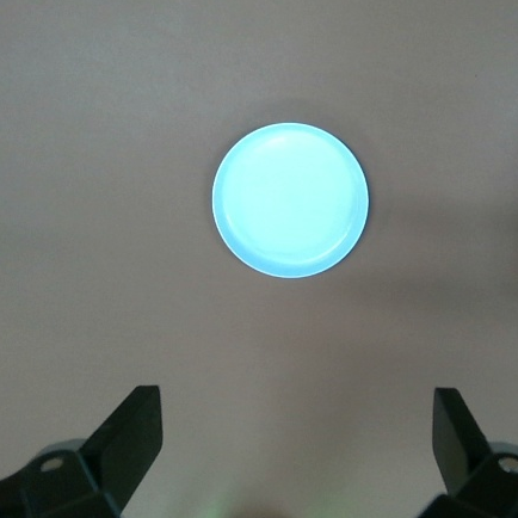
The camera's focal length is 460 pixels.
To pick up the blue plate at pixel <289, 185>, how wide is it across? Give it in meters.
Approximately 0.185m
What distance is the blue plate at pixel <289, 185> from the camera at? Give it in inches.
Approximately 22.1in
